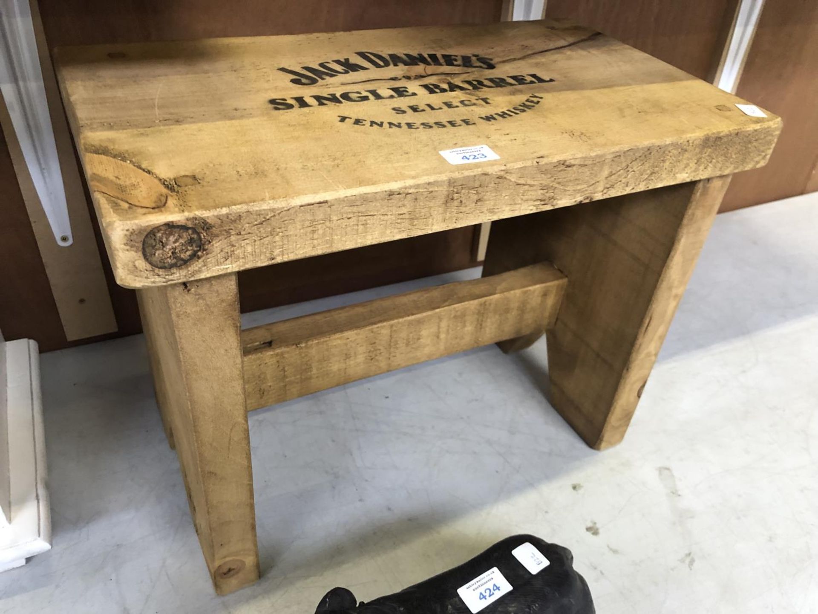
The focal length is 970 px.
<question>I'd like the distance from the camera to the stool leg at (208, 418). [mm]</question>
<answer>580 mm</answer>
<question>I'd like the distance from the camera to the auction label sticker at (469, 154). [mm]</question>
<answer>564 mm</answer>
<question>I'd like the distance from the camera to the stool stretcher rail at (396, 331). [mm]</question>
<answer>732 mm</answer>
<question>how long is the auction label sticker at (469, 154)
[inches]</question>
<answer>1.4 in</answer>
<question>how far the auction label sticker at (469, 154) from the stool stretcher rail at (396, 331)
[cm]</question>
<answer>20.4 cm</answer>
